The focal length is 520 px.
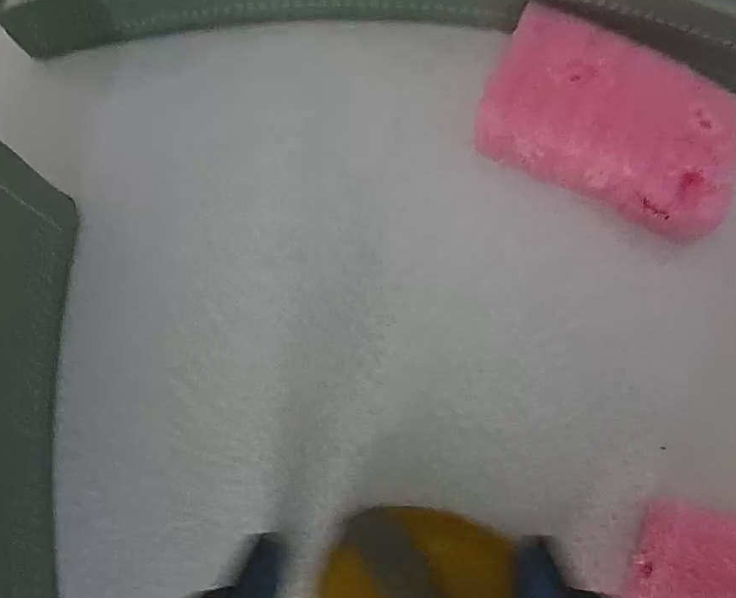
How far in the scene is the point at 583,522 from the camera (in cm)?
13.4

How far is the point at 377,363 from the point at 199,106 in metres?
0.119

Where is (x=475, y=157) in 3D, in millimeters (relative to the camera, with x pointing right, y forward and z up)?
(34, 166, 47)

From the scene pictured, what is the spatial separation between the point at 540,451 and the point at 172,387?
0.374 ft

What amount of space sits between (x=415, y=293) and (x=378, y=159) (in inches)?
1.87

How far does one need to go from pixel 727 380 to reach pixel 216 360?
0.541ft

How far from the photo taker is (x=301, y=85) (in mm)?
179

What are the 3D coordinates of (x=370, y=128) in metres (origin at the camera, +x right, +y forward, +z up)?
(0.000, 0.172, 0.059)

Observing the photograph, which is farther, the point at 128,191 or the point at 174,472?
the point at 128,191

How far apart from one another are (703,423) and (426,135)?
0.427ft

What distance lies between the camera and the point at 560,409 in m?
0.144

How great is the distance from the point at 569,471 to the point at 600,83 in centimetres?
12.8

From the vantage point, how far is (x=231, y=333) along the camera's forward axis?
0.157m

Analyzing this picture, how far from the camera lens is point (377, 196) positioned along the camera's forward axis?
16.5cm

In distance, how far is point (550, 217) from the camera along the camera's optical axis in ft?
0.521

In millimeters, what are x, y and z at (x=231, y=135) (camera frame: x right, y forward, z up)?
(-48, 176, 60)

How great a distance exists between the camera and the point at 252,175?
171 mm

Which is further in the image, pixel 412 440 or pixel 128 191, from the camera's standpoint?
pixel 128 191

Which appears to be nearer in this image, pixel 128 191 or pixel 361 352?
pixel 361 352

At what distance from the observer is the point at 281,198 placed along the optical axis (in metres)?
0.167

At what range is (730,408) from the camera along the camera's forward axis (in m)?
0.139
